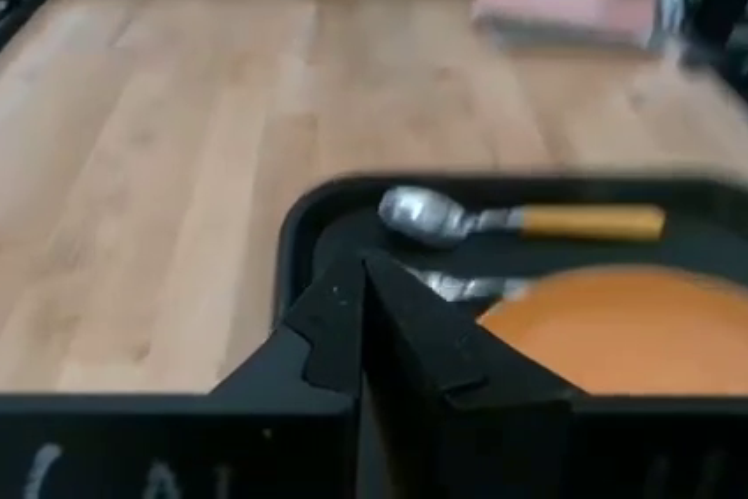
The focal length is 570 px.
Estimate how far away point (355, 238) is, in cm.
39.1
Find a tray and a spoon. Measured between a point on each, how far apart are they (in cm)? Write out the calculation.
Tray: at (738, 237), depth ~ 38.1 cm
Spoon: at (424, 215), depth ~ 37.9 cm
Offset across the image ~ 21.4 cm
Depth offset = 38.1 - 37.9 = 0.2 cm
Straight-line distance = sqrt(offset across the image**2 + depth offset**2) = sqrt(21.4**2 + 0.2**2) = 21.4 cm
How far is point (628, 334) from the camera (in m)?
0.32
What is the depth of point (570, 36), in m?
0.59
